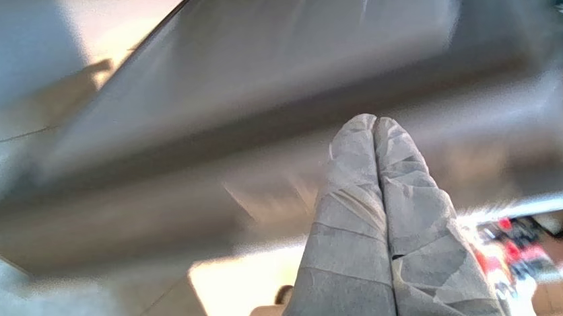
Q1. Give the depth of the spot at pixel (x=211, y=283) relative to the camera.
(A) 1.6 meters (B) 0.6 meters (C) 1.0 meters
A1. (A)

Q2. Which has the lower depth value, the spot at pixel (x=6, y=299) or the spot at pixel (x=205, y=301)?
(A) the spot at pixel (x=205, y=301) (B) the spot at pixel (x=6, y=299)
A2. (B)

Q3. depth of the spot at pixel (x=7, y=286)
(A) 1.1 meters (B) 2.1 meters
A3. (A)

